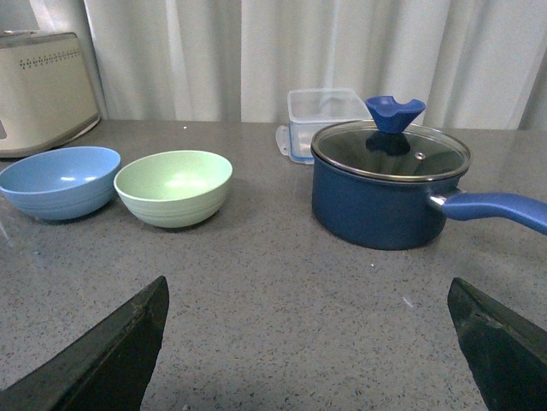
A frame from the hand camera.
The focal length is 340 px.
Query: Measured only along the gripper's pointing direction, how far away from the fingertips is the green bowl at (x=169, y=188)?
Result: 32.2 cm
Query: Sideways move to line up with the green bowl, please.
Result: left: 14.5 cm
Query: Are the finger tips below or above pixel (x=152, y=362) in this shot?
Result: above
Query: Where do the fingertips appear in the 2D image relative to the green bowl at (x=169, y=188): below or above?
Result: below
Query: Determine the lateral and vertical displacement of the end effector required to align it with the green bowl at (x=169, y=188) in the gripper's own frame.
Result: left: 14.5 cm / down: 12.9 cm
